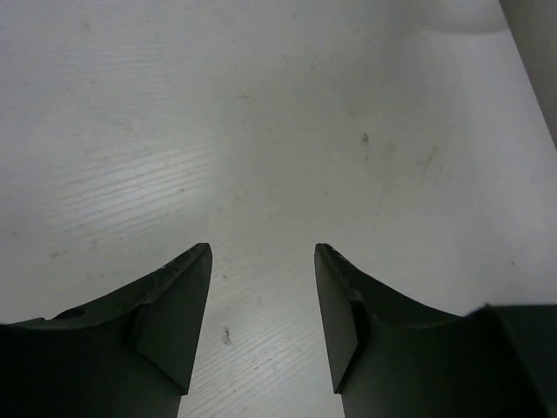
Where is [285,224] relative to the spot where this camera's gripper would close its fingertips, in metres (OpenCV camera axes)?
(0.015, -0.009, 0.093)

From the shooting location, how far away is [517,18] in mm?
515

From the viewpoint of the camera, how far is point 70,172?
0.180 metres

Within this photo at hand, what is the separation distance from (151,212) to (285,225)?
0.091 meters

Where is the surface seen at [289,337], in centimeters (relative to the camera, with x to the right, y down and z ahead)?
(1.2, 8.3, 22.8)

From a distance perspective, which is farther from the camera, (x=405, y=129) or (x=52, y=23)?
(x=405, y=129)

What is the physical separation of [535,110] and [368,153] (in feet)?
1.199

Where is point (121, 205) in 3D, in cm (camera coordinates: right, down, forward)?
(-8.5, -0.4, 19.0)

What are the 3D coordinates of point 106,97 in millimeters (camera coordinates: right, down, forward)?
(-96, -67, 196)

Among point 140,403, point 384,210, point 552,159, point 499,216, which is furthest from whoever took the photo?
point 552,159

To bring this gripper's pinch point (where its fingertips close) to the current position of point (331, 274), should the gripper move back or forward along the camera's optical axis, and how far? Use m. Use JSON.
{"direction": "back", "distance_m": 0.040}

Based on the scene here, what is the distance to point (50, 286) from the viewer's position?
0.549ft

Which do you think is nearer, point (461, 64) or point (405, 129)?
point (405, 129)

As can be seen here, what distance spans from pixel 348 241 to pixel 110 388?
22.4 cm

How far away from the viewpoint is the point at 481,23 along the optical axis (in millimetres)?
451

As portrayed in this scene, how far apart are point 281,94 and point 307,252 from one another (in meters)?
0.122

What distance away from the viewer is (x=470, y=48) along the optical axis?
1.387ft

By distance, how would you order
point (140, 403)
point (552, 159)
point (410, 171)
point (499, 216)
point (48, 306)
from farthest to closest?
point (552, 159) > point (499, 216) > point (410, 171) > point (48, 306) > point (140, 403)

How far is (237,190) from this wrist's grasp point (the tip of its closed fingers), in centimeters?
8.7

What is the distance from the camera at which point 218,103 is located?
0.760 ft

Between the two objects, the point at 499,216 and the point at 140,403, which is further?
the point at 499,216

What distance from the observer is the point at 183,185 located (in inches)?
8.25

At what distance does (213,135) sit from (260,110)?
44 millimetres

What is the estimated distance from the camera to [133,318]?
7.2cm

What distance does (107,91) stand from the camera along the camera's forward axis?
0.646 feet

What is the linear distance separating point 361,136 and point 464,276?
0.176m

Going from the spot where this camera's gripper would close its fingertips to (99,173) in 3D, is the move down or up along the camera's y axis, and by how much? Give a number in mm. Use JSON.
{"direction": "up", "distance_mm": 39}
